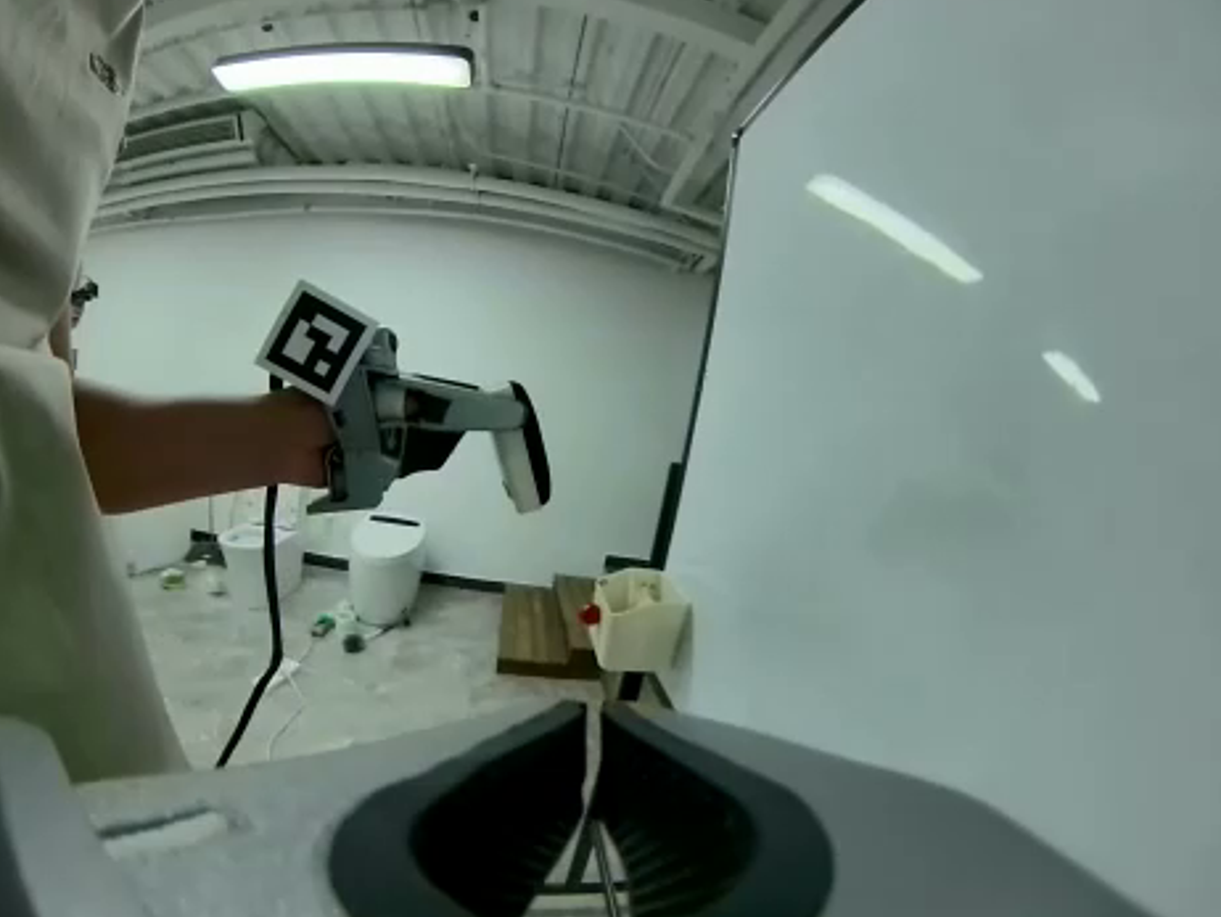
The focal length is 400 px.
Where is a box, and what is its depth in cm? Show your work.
Pixel: (640, 622)
Edge pixels: (598, 619), (683, 619)
Size in pixels = 683 - 598 = 85 px
Actual size ~ 10.6 cm
Depth = focal length * actual size / size in pixels = 400 * 10.6 / 85 = 49.9 cm
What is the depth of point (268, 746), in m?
1.013
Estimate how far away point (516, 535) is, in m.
2.687
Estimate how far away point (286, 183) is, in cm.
163.9
